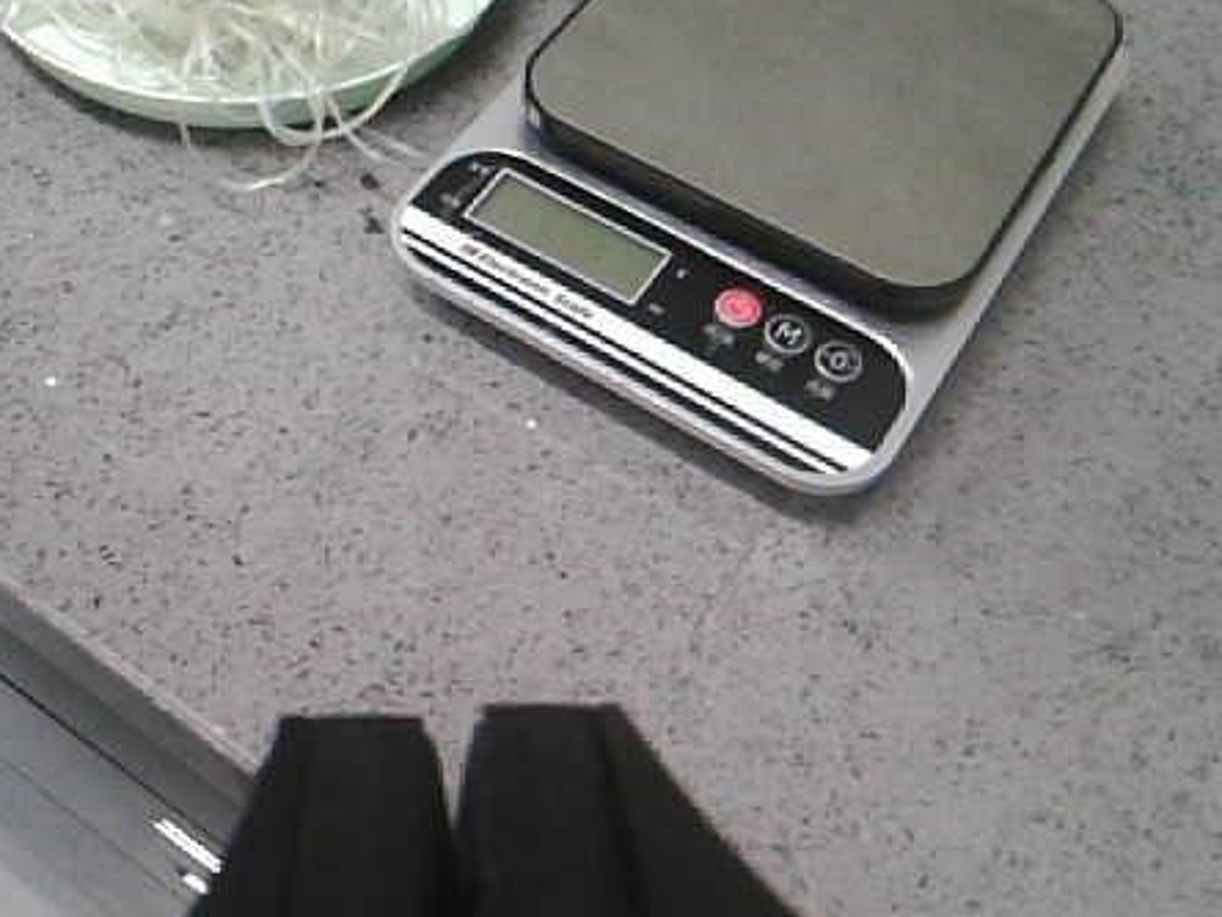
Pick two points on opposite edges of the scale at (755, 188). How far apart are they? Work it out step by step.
Physical size ~ 14.2 cm
Edges: (564, 21), (1001, 283)
Apparent size = sqrt((1001 - 564)**2 + (283 - 21)**2) = 510 px
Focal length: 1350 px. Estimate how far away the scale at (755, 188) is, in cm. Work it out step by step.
Distance from the camera = focal length * physical size / apparent size = 1350 * 14.2 / 510 = 37.6 cm
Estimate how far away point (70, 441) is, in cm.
35.4
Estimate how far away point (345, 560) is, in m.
0.339
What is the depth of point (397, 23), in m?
0.408
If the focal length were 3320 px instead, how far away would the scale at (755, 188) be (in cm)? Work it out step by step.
Distance from the camera = focal length * physical size / apparent size = 3320 * 14.2 / 510 = 92.4 cm
